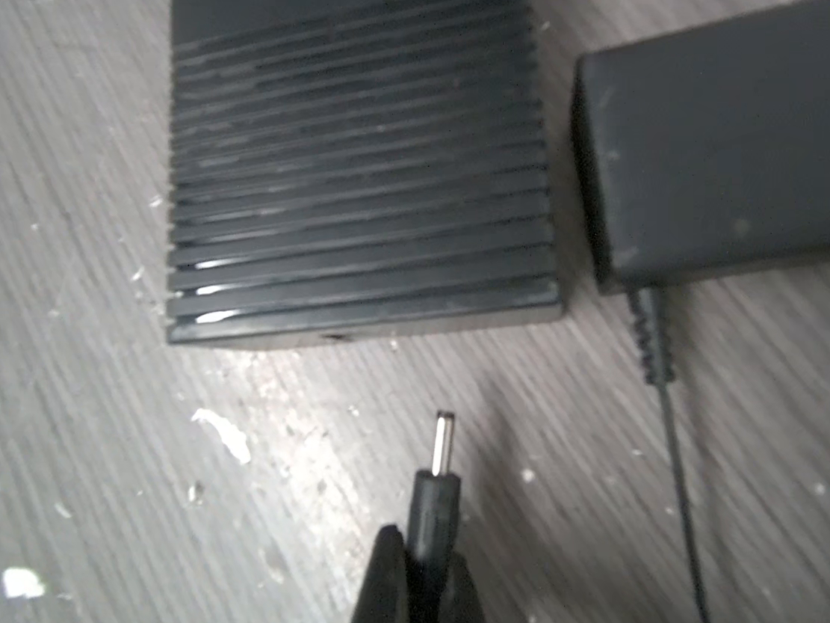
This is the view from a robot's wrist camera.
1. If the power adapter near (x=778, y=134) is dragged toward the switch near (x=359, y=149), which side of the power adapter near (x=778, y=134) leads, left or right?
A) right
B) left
B
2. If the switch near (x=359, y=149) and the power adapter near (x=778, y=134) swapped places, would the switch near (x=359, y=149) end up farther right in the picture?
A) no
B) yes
B
